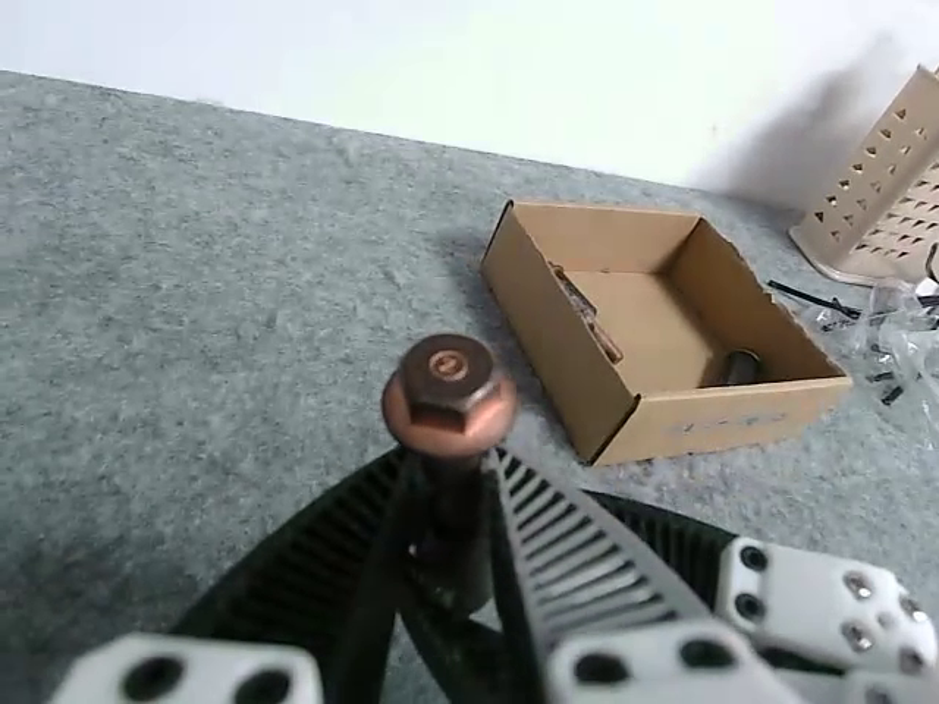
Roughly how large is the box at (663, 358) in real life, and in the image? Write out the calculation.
Real size ≈ 18.1 cm
Opposite edges: (526, 202), (739, 445)
Size in the image = √((739 - 526)² + (445 - 202)²) = 323 px
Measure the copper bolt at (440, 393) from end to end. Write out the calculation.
Real size ≈ 2.1 cm
Opposite edges: (395, 371), (510, 428)
Size in the image = √((510 - 395)² + (428 - 371)²) = 128 px
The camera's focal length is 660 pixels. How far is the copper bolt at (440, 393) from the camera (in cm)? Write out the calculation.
Distance = focal length · real size / size in the image = 660 · 2.1 / 128 = 10.8 cm
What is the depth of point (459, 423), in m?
0.104
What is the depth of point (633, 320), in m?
0.427
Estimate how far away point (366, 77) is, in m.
0.462
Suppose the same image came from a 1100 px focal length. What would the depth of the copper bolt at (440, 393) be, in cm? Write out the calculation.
Distance = focal length · real size / size in the image = 1100 · 2.1 / 128 = 18.0 cm
